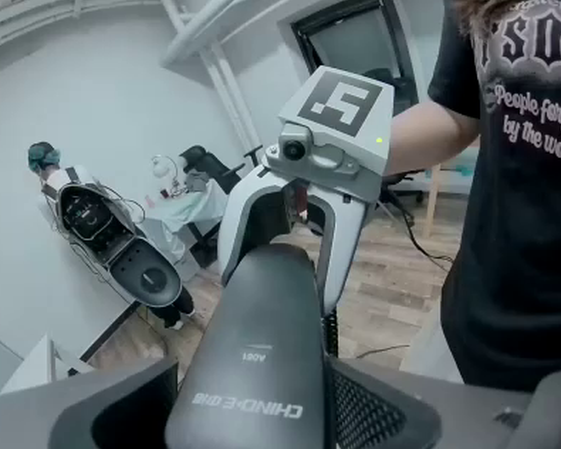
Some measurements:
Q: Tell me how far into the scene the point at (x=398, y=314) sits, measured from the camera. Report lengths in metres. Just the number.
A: 1.065
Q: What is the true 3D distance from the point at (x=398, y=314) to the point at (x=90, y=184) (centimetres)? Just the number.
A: 185.3
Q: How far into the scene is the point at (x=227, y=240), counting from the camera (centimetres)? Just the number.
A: 16.7
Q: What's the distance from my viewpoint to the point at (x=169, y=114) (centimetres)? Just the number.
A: 209.1
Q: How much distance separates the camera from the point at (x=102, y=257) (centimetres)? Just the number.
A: 92.5
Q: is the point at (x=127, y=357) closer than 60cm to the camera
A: No
